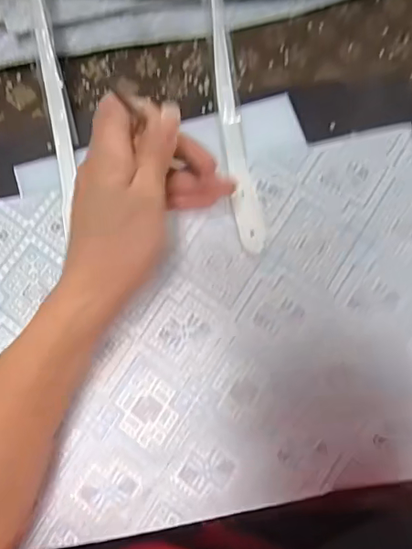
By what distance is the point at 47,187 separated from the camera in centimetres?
41.3

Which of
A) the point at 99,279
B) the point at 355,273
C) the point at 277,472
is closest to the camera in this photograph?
the point at 99,279

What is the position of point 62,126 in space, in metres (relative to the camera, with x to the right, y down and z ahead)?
(-0.118, -0.119, 0.418)

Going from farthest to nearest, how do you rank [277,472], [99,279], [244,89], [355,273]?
[244,89] → [355,273] → [277,472] → [99,279]

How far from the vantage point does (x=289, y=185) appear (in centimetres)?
43.0

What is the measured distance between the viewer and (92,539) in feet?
1.11

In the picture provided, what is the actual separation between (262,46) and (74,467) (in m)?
0.41

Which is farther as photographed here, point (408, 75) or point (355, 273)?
point (408, 75)

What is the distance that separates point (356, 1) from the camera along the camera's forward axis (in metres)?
0.53

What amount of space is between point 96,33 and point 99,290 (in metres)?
0.29

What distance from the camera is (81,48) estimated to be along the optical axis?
1.543 feet

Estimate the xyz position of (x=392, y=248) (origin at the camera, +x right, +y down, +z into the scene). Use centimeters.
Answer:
(14.0, -1.8, 41.6)

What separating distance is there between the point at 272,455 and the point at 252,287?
126 mm

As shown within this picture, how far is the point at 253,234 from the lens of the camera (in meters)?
0.41

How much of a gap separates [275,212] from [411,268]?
111 mm

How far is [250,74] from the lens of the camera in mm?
495

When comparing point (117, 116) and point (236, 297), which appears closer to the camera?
point (117, 116)

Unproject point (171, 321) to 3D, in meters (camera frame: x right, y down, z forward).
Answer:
(-0.027, 0.036, 0.385)

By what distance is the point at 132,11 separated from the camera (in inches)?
18.84

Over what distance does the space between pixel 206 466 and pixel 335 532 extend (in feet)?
0.71

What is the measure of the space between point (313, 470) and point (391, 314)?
5.15 inches

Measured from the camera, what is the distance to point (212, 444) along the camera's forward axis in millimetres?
367

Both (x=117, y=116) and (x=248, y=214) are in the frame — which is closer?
(x=117, y=116)
